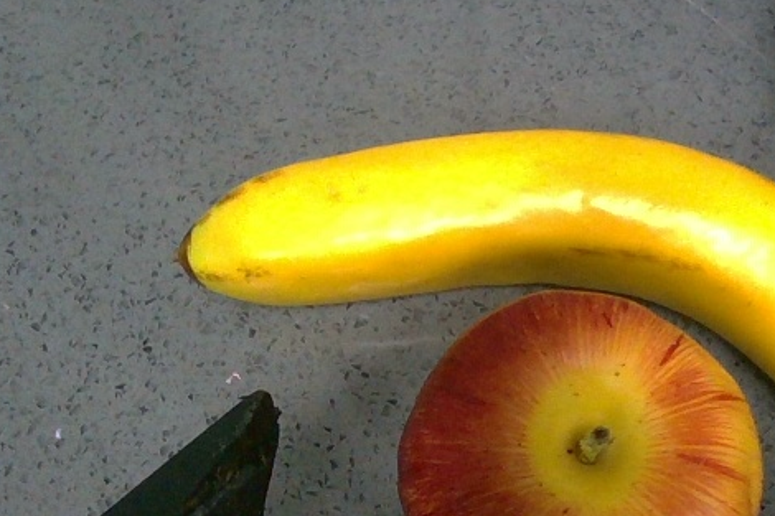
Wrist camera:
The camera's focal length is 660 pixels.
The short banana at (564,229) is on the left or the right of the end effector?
For the short banana at (564,229), it's right.

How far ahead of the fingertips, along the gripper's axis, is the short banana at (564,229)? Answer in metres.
Something like 0.068 m.

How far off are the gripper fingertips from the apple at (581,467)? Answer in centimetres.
Something like 1.5 cm.

